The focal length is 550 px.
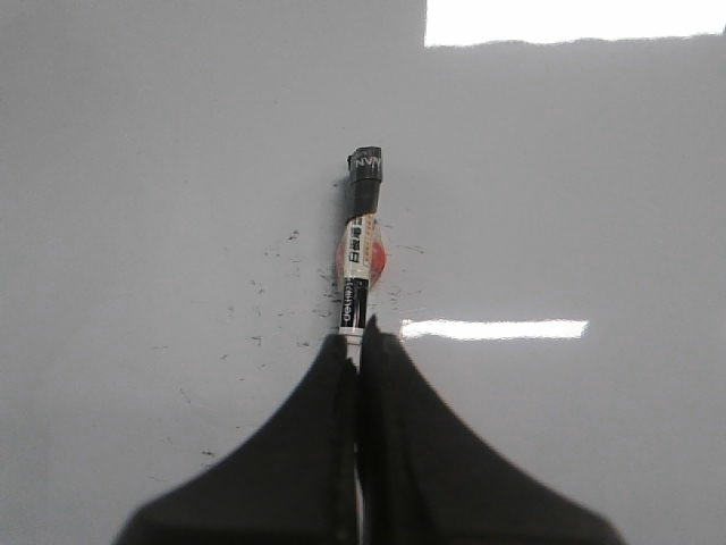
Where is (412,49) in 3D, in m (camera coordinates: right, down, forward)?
(0.031, -0.128, 0.361)

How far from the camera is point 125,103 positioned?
0.353 meters

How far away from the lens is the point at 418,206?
0.338m

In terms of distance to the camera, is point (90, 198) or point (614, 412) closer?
point (614, 412)

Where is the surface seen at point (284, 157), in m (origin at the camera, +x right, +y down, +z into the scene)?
(-0.049, -0.056, 0.345)

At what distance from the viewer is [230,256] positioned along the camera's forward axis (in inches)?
13.02

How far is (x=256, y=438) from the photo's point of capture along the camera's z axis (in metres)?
0.078

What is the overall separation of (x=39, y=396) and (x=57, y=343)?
3.0 cm

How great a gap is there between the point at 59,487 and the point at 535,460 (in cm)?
25.9

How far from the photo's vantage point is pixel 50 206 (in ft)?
1.111

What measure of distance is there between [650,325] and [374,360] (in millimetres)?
271

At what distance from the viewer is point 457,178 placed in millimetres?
342

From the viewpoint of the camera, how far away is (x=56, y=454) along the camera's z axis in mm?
307

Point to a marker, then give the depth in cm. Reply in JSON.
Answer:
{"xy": [356, 267], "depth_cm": 30.4}

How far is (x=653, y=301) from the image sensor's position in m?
0.326

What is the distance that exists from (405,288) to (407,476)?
0.258 meters

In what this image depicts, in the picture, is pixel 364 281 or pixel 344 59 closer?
pixel 364 281

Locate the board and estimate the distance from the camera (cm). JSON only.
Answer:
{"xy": [136, 172], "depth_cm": 34.3}

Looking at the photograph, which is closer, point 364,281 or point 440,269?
point 364,281
